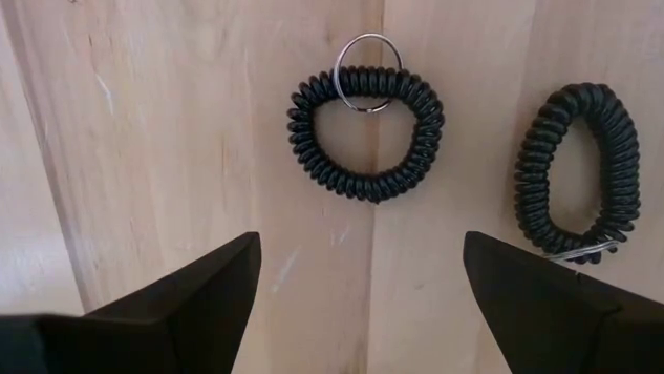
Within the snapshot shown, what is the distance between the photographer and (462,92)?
113 millimetres

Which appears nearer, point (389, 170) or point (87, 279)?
point (389, 170)

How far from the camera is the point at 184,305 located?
0.062 m

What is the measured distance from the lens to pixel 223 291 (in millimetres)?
79

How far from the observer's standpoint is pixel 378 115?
0.118 metres

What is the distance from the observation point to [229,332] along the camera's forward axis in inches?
3.26

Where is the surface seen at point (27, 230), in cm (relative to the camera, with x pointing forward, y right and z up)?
(15.2, -13.7, -2.0)

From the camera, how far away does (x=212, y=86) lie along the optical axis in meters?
0.122

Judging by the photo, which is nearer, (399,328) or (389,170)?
(389,170)

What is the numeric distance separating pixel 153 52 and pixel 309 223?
84 millimetres

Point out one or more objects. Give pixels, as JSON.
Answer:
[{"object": "metal ring", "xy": [367, 70]}]

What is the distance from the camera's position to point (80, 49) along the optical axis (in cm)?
12.4

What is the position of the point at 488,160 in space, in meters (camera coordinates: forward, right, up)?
(0.118, 0.055, 0.009)

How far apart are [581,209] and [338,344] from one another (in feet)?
0.364

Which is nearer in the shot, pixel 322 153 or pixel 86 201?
pixel 322 153

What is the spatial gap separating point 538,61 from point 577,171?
4.0 cm

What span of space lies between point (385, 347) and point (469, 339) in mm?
36

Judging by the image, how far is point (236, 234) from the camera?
0.458 feet
